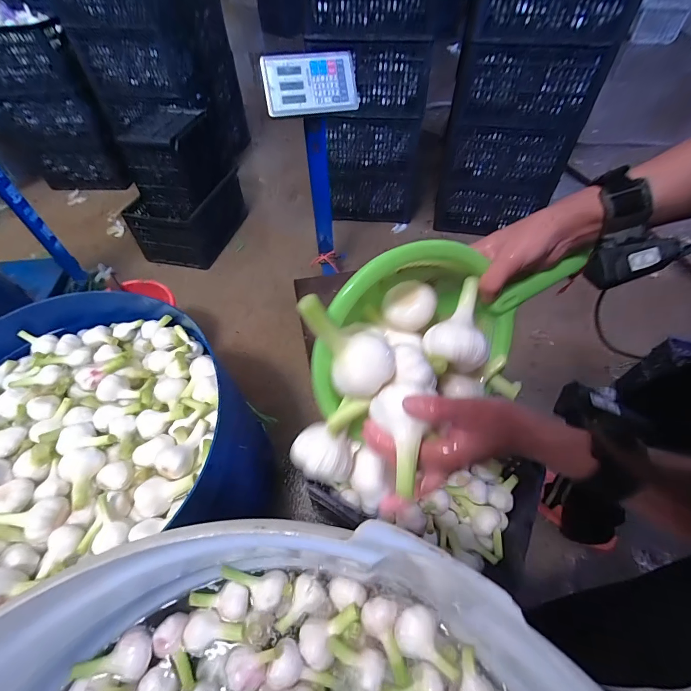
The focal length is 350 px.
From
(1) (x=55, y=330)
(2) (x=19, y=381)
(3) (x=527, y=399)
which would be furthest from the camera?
(3) (x=527, y=399)

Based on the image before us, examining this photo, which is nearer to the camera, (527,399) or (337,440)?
(337,440)

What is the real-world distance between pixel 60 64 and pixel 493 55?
178.8cm

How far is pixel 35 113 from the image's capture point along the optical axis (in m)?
1.673

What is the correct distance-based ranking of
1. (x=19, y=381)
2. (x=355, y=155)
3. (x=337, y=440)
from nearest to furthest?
(x=337, y=440)
(x=19, y=381)
(x=355, y=155)

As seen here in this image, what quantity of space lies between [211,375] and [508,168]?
1.281 meters

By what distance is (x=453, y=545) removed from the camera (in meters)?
0.732

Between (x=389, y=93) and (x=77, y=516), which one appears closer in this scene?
(x=77, y=516)

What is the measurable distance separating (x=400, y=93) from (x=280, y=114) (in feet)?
1.719

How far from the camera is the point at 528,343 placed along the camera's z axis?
1207 mm

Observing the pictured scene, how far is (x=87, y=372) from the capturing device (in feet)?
2.329

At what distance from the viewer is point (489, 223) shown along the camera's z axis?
1.497m

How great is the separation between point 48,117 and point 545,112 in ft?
7.116

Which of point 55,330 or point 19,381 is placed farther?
point 55,330

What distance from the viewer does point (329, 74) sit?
3.054 feet

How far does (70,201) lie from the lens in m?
1.831

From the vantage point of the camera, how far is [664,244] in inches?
12.21

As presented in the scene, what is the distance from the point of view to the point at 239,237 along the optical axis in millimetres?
1567

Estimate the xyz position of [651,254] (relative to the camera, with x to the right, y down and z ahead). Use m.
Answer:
(0.271, -0.081, 0.311)

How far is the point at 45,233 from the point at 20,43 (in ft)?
3.210

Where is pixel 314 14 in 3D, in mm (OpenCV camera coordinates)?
(-100, -1068, 1138)

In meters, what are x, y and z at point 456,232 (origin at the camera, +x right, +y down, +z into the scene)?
(0.489, -0.501, 1.556)

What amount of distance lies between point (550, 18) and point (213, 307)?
1359 millimetres
